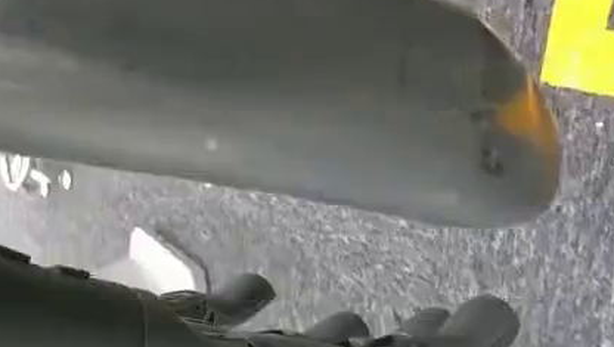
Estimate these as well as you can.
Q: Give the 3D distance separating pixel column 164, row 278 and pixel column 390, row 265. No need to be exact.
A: It comes to 55 cm.
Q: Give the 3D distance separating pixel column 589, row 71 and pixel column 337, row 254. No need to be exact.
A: It comes to 45 cm.
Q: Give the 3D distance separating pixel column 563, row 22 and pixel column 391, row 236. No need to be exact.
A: It comes to 35 cm.
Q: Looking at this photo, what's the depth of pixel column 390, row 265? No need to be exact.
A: Estimated at 86 cm.
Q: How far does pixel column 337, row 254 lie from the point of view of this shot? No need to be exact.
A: Around 94 cm.
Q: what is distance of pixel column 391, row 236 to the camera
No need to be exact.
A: 86 cm.
